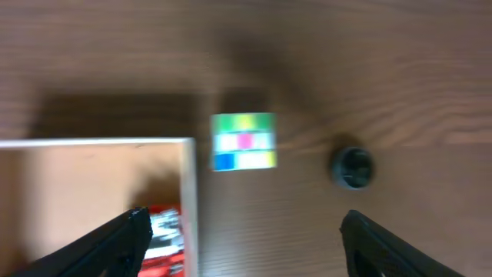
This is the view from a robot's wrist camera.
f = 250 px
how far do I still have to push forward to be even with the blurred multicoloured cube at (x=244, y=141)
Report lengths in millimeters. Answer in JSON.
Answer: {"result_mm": 150}
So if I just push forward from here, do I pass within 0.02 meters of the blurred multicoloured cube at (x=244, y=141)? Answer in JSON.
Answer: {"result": false}
